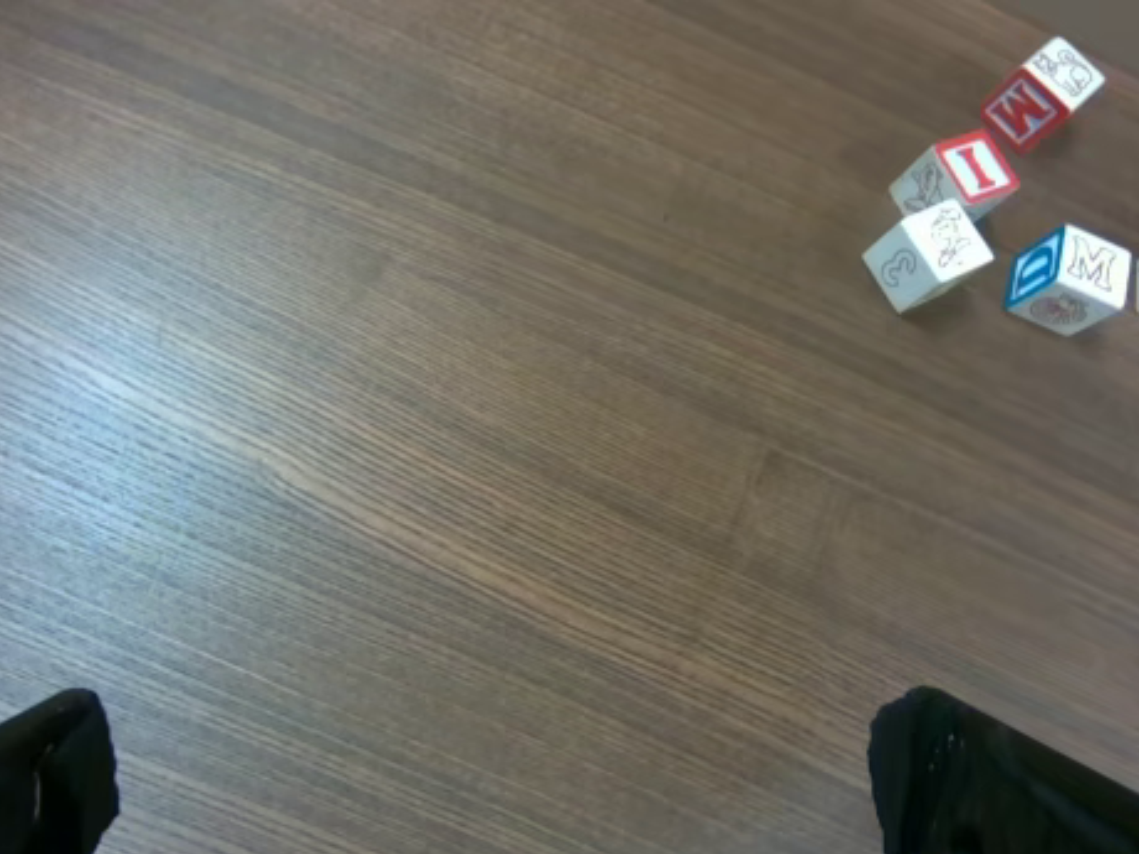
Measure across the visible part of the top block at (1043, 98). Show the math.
Physical span ≈ 2.9 cm
Opposite edges: (1018, 71), (1064, 120)
Apparent span = √((1064 - 1018)² + (120 - 71)²) = 67 px
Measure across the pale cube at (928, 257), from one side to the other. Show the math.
Physical span ≈ 3.1 cm
Opposite edges: (904, 221), (948, 287)
Apparent span = √((948 - 904)² + (287 - 221)²) = 79 px
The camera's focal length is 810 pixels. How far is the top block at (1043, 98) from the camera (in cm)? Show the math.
Distance = focal length · physical span / apparent span = 810 · 2.9 / 67 = 35.1 cm
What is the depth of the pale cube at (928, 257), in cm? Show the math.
Distance = focal length · physical span / apparent span = 810 · 3.1 / 79 = 31.8 cm
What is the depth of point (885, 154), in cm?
36.1
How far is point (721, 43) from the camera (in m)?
0.36
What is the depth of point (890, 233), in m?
0.32
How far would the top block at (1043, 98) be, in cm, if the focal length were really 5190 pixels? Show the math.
Distance = focal length · physical span / apparent span = 5190 · 2.9 / 67 = 224.6 cm
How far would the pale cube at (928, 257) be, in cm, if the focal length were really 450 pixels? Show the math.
Distance = focal length · physical span / apparent span = 450 · 3.1 / 79 = 17.7 cm
